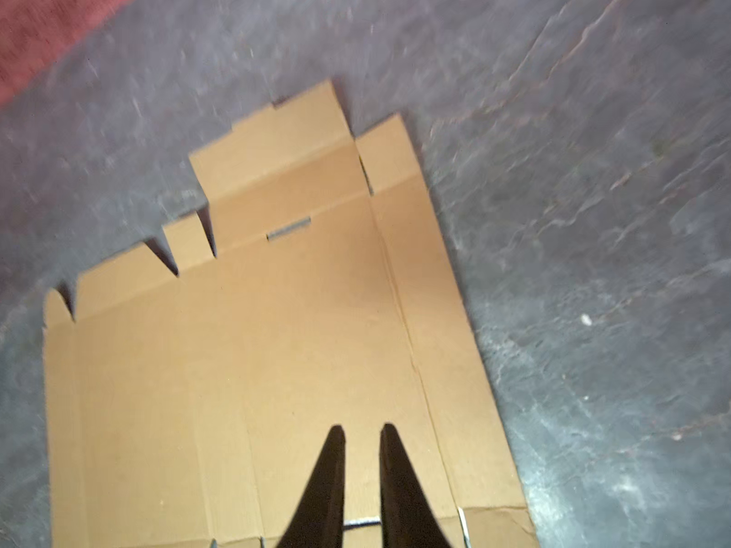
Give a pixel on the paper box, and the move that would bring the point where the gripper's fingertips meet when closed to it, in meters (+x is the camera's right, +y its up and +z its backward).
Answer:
(257, 355), offset (-0.080, -0.010, -0.141)

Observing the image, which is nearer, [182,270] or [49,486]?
[182,270]

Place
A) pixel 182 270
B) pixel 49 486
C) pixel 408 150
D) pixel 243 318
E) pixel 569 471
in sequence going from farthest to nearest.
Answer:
pixel 49 486
pixel 182 270
pixel 243 318
pixel 408 150
pixel 569 471

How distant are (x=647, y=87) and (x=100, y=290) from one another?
451 mm

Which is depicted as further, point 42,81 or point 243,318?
point 42,81

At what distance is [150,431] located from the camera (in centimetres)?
25.9

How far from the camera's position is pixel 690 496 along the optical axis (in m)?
0.160

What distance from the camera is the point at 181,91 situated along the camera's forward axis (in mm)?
288

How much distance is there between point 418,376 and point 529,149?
153mm

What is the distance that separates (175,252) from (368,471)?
230 millimetres

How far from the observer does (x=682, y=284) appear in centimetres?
16.8

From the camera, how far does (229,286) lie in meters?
0.251

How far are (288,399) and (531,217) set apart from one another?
201 millimetres

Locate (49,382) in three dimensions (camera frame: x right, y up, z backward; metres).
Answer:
(-0.316, -0.101, -0.302)

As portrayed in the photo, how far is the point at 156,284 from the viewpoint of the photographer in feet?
0.897

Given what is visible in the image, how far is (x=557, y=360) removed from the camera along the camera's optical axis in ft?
0.595

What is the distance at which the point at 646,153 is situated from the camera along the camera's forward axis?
17.8 centimetres

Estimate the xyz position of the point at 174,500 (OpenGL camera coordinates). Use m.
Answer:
(-0.152, -0.169, -0.246)
